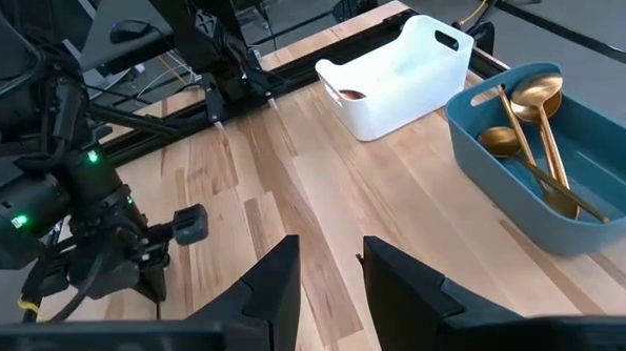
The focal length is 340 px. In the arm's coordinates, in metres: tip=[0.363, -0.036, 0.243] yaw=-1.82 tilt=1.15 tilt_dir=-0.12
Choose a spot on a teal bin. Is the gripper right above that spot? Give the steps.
Teal bin: at (594, 142)
Going straight down, the gripper lands: below the picture
Error right in the picture ≈ 0.251 m
Error up in the picture ≈ 0.227 m
Picture right, in the arm's axes = (cos(yaw), sin(yaw)) = (cos(-1.82), sin(-1.82)) = (-0.247, -0.969)
Picture up, in the arm's axes = (-sin(yaw), cos(yaw)) = (0.969, -0.247)
Move = error right × picture right + error up × picture up = 0.251 × (-0.247, -0.969) + 0.227 × (0.969, -0.247) = (0.158, -0.299) m
New position = tip + move = (0.363, -0.036) + (0.158, -0.299) = (0.521, -0.335) m
Distance to move = √(0.158² + (-0.299)²) = 0.338 m
Lined up (within 0.02 m)? 0.338 ≥ 0.02, so no
